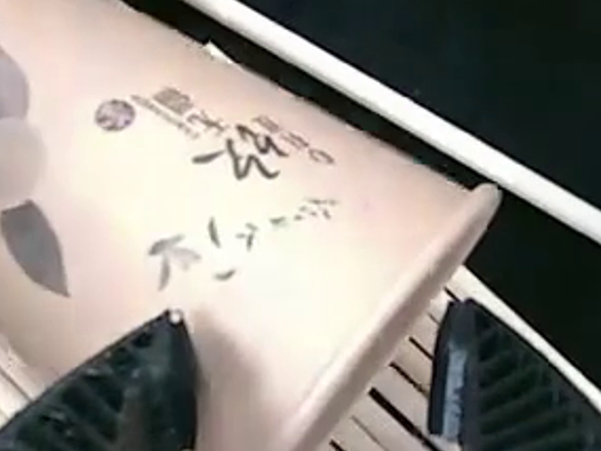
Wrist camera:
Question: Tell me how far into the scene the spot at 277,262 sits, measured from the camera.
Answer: 5.0 inches.

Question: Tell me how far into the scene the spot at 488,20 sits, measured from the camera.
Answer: 7.9 inches.

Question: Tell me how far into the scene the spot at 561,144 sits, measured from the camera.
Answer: 7.8 inches.

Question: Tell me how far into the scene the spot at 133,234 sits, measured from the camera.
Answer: 5.3 inches.

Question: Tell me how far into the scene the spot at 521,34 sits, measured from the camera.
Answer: 7.9 inches.

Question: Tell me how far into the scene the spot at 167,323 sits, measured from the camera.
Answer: 4.9 inches.

